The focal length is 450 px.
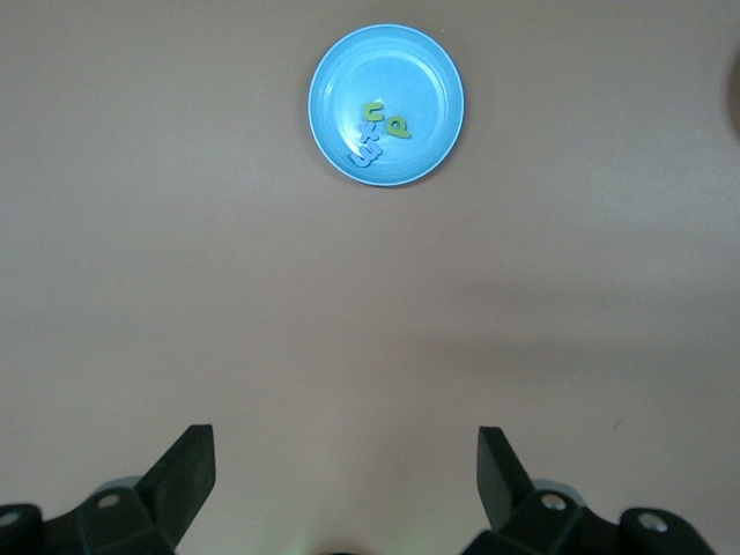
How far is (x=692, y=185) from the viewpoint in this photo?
59.7cm

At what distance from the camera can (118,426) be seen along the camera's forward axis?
670 mm

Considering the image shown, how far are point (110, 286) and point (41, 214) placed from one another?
13.7 cm

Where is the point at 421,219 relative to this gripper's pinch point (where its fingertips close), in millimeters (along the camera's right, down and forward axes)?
(76, -149, 449)

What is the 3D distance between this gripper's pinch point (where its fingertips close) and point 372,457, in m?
0.539

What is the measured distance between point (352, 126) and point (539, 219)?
0.924 ft

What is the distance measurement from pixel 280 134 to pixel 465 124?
24.8cm

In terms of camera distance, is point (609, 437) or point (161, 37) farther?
point (609, 437)

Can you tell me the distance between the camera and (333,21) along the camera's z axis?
0.581 meters

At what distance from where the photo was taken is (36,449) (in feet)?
2.230

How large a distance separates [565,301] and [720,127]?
300 mm

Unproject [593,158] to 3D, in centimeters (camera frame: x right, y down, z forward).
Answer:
(29.4, -16.5, 59.6)

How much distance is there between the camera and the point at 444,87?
574 millimetres

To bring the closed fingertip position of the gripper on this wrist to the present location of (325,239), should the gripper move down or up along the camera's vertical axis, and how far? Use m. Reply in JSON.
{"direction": "up", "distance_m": 0.121}

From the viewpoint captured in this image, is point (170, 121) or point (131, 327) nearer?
point (170, 121)

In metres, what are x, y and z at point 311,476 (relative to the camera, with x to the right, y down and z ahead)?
(-0.094, 0.293, 0.673)

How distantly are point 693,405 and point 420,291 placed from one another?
1.405ft

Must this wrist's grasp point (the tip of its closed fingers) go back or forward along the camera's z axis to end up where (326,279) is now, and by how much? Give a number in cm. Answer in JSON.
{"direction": "forward", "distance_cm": 46.5}

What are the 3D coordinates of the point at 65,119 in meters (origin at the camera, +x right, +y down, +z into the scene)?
(-0.422, -0.223, 0.608)

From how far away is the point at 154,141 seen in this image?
1.997ft

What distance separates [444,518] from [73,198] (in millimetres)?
713

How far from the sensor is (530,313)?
0.628m

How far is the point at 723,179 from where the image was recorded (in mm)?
595

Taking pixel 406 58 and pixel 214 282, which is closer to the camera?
pixel 406 58

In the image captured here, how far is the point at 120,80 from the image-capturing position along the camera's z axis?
59.8 centimetres
